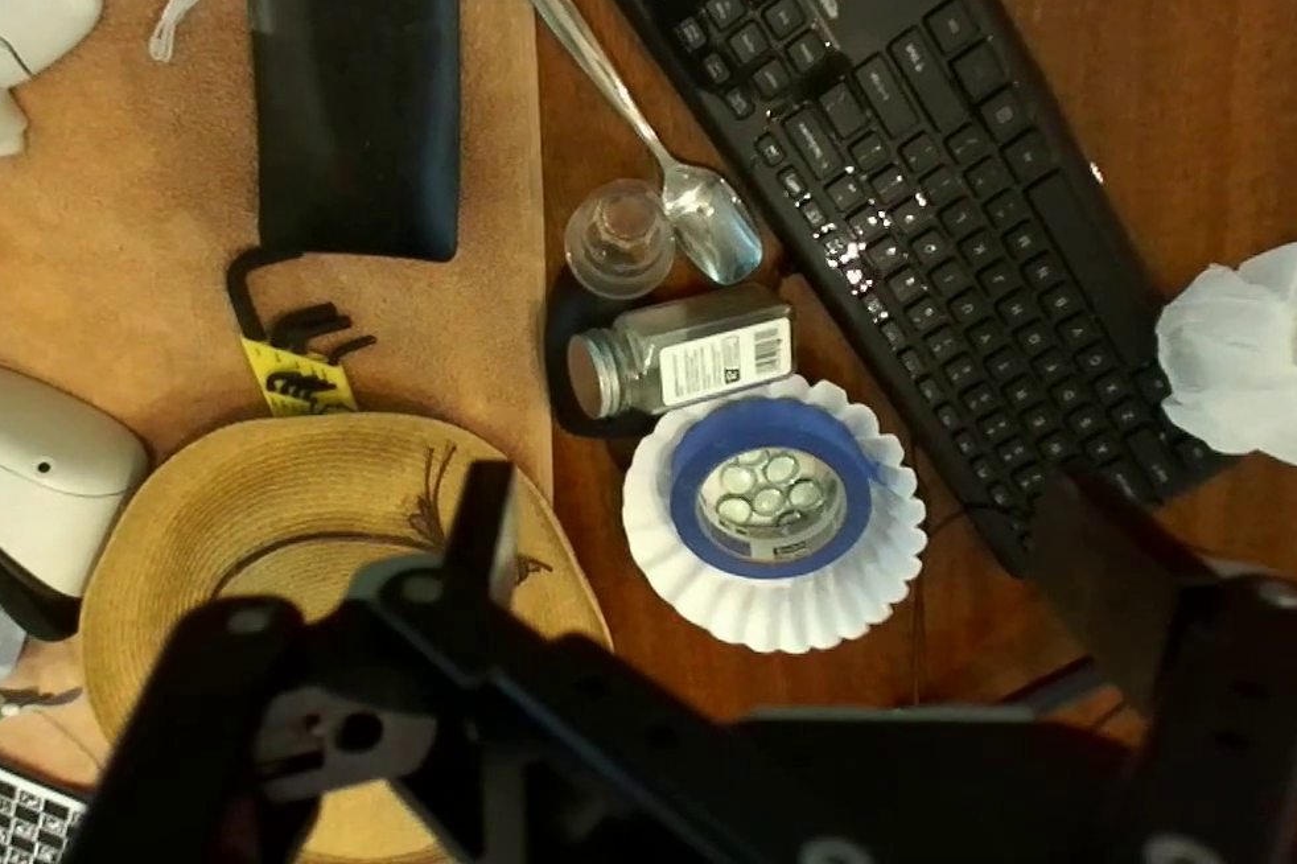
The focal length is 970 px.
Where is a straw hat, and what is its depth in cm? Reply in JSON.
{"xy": [303, 455], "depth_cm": 53.0}
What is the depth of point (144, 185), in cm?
51.7
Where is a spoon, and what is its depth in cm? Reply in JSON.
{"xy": [712, 223], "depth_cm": 47.7}
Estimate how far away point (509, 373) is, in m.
0.544
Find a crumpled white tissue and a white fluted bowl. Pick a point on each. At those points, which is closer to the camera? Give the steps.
Crumpled white tissue: pixel (1296, 363), depth ≈ 47.7 cm
White fluted bowl: pixel (773, 620), depth ≈ 55.3 cm
Comparison: 47.7 < 55.3
Answer: crumpled white tissue
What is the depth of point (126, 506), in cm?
54.8
